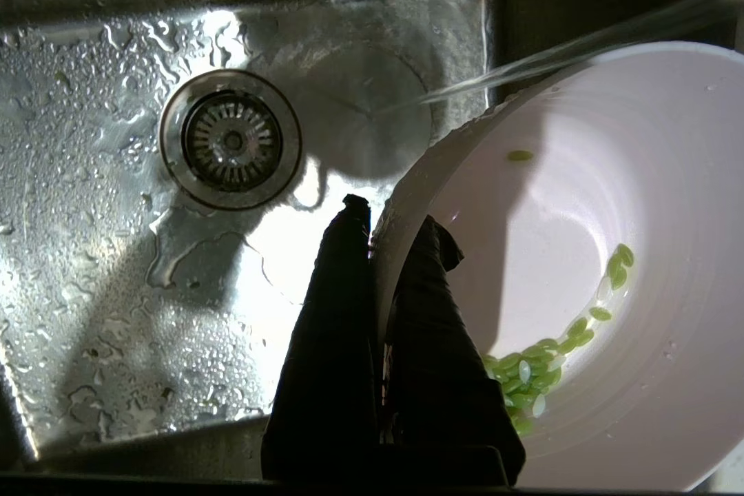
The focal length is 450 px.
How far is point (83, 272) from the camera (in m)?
0.392
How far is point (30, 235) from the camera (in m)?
0.375
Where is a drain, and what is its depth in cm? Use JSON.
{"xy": [229, 125], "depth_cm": 37.9}
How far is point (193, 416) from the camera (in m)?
0.441
